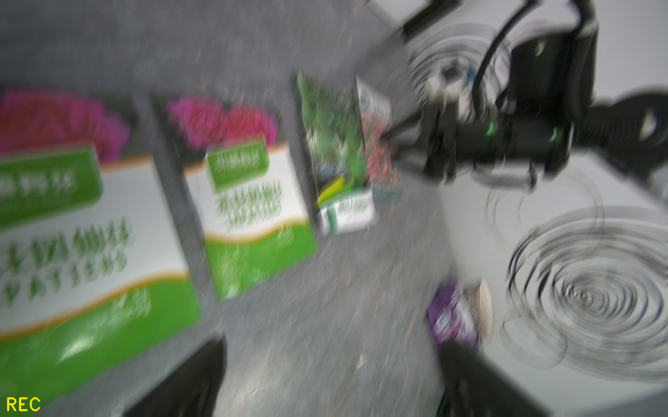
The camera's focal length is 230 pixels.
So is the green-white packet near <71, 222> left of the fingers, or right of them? left
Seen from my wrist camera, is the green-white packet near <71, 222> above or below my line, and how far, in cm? up 2.7 cm
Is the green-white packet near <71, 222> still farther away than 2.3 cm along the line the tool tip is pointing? yes
